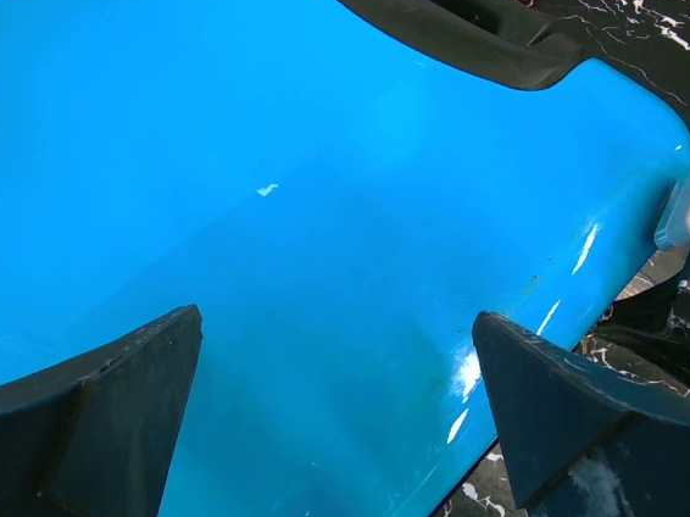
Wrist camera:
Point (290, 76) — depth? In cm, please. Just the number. 24.6
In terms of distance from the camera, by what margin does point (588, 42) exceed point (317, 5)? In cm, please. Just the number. 24.6
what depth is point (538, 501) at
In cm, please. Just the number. 10.3
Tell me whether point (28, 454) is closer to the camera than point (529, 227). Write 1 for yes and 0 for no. 1
